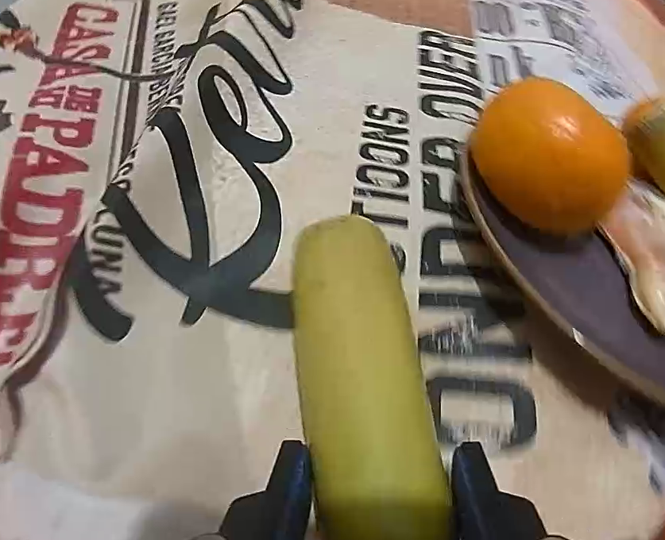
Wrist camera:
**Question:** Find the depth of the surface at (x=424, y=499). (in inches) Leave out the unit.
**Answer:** 3.8

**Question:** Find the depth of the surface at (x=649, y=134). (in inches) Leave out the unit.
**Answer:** 7.0

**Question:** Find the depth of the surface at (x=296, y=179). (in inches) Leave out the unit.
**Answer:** 8.1

